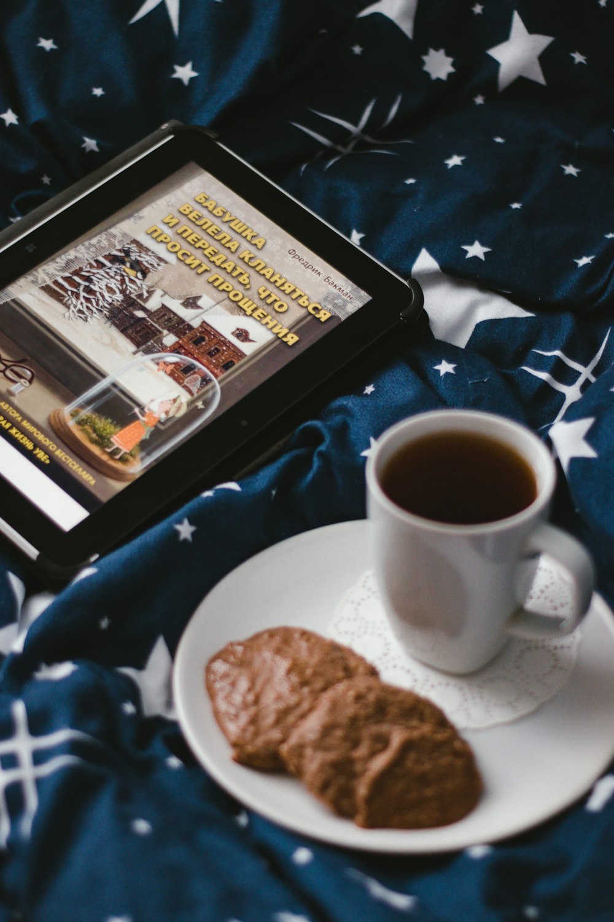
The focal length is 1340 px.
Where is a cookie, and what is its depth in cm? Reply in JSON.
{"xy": [274, 688], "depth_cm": 55.1}
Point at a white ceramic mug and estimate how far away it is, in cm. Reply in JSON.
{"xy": [470, 560], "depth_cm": 51.8}
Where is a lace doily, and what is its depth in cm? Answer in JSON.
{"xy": [475, 689], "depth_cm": 56.6}
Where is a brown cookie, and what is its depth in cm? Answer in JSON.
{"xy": [350, 737], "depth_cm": 53.3}
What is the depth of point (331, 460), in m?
0.654
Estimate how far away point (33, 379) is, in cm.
66.8
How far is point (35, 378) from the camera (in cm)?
66.9
